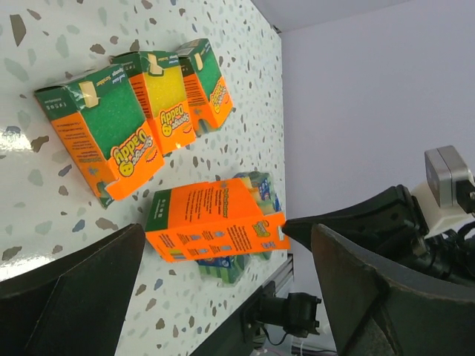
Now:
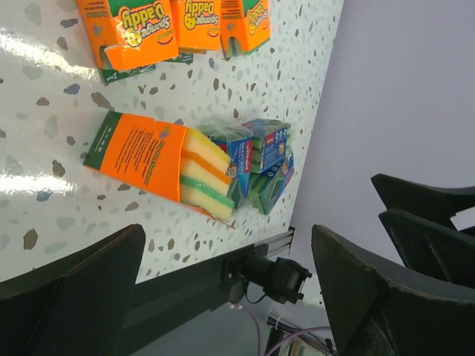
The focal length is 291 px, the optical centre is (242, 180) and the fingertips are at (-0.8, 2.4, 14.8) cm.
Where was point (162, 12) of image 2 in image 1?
[144, 136]
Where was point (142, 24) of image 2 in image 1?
[131, 154]
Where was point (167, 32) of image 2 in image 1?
[151, 149]
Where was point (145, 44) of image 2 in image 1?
[137, 169]
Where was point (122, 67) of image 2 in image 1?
[123, 196]
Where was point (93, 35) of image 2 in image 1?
[89, 174]
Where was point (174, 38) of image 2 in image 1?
[158, 151]
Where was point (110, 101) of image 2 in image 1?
[112, 220]
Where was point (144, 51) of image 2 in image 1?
[137, 175]
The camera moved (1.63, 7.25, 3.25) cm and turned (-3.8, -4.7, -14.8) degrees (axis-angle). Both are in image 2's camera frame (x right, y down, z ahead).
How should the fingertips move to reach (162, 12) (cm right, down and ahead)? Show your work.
In image 1: (144, 136)
Lens distortion: small
Without the rotation = (144, 136) rotated by (3.8, 4.7, 14.8) degrees = (185, 97)
Parallax in y = 97 − 12 = 85 px
Pixels from centre = 97 − 180 = -83 px
Depth = (focal length × move down − pixels from centre × move ahead) ÷ parallax = (291 × 7.25 − (-83) × 3.25) ÷ 85 = (2109.75 − (-269.75)) ÷ 85 = 2379.5 ÷ 85 = 28.0 cm
Right of the camera ≈ -7.8 cm
Down from the camera ≈ -16.4 cm
From the fingertips = (right, down, depth) − fingertips = (-7.8, -16.4, 28.0) − (-0.8, 2.4, 14.8) = (-7.0, -18.8, 13.2) cm
Between the fingers? no
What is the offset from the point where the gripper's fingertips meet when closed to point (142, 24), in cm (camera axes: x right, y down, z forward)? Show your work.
In image 1: (131, 154)
Lens distortion: small
Without the rotation = (131, 154) rotated by (3.8, 4.7, 14.8) degrees = (169, 111)
Parallax in y = 111 − 24 = 87 px
Pixels from centre = 111 − 180 = -69 px
Depth = (focal length × move down − pixels from centre × move ahead) ÷ parallax = (291 × 7.25 − (-69) × 3.25) ÷ 87 = (2109.75 − (-224.25)) ÷ 87 = 2334 ÷ 87 = 26.8 cm
Right of the camera ≈ -9.3 cm
Down from the camera ≈ -14.5 cm
From the fingertips = (right, down, depth) − fingertips = (-9.3, -14.5, 26.8) − (-0.8, 2.4, 14.8) = (-8.5, -16.9, 12.0) cm
Between the fingers? no
